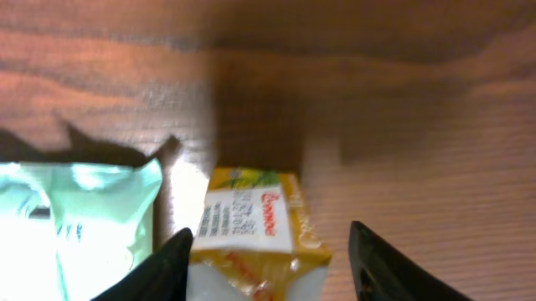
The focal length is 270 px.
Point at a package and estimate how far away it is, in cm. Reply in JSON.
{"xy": [261, 256], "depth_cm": 6.9}
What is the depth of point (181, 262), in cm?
7.8
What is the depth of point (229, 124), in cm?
11.3
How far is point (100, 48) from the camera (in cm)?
10.1
